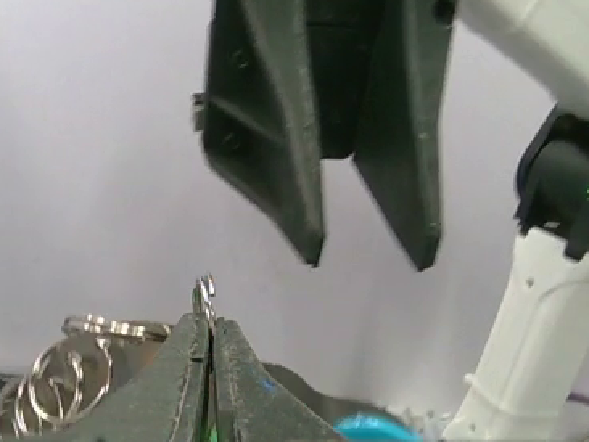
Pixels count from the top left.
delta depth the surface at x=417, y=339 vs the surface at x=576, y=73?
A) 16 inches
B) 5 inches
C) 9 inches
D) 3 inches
A)
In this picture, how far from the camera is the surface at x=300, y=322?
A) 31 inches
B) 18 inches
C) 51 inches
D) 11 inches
A)
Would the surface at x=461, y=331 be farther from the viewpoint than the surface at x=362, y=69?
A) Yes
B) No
A)
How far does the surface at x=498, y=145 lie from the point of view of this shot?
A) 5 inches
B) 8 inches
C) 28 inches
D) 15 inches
C)
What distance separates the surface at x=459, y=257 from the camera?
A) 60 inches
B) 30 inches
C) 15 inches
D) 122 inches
B)
